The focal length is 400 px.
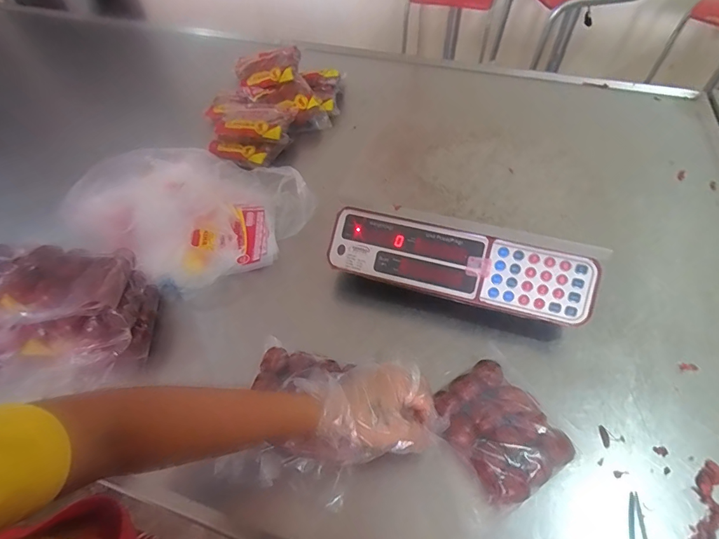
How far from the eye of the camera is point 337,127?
86.6cm

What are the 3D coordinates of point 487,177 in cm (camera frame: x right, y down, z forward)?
(18.4, -13.2, 57.2)

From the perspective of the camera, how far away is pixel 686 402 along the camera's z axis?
47.7cm

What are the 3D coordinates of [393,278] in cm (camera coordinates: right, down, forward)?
(4.7, 1.2, 54.9)

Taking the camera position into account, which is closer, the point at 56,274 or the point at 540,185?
the point at 56,274

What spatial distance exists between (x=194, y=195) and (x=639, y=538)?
2.387 ft

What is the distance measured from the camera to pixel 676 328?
1.785 ft

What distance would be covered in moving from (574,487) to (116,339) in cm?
53.5

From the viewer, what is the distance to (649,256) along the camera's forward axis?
62.2 centimetres

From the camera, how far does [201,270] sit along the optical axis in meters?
0.577

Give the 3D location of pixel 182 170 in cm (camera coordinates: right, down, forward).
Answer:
(-29.8, -16.7, 67.1)

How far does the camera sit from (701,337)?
0.533 m

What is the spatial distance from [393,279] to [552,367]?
232mm

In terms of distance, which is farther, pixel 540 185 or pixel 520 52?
pixel 520 52

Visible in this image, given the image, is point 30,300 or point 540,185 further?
point 540,185

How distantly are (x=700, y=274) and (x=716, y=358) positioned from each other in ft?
0.492

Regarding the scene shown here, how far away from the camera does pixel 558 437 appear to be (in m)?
0.429

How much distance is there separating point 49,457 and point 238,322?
30.7 cm

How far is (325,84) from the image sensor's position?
907mm

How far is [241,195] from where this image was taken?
2.214ft

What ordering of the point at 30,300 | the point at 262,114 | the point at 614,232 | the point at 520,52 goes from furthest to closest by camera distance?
the point at 520,52
the point at 262,114
the point at 614,232
the point at 30,300

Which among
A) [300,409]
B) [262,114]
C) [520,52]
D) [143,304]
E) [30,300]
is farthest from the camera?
[520,52]

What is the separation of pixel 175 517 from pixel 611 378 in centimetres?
52.6
